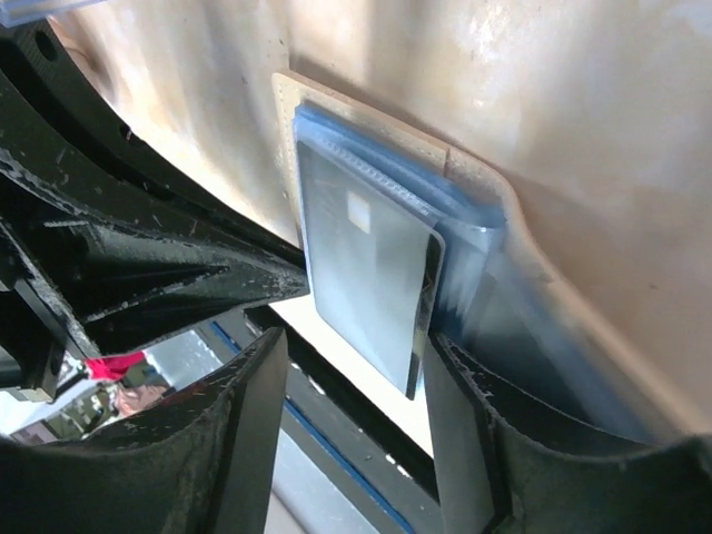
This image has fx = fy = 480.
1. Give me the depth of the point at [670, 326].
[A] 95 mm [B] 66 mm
A
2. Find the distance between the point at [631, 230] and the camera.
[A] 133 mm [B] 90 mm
B
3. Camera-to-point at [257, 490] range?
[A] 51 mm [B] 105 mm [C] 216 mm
B
